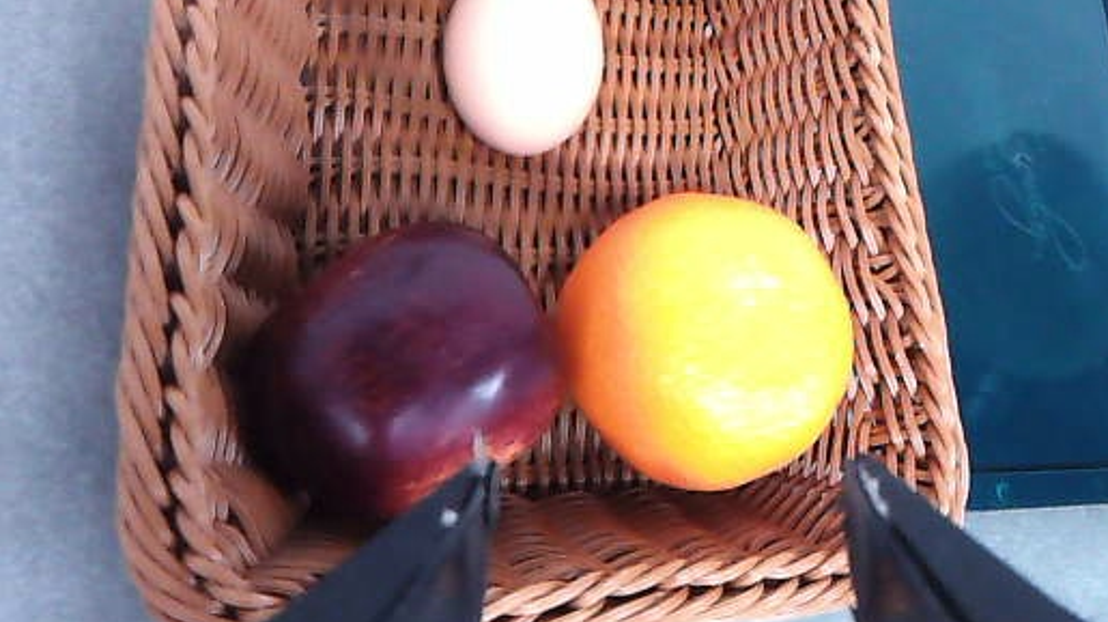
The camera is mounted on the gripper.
Horizontal direction for moving the bright orange round fruit at (702, 313) to the egg? (left/right)
1: right
2: left
2
In the wrist camera image, does the basket at (300, 134) need to be moved right or left to be at the bright orange round fruit at (702, 313)?
1: left
2: right
2
Is the bright orange round fruit at (702, 313) too wide to fit in a gripper that opens to 10cm?
1: No
2: Yes
1
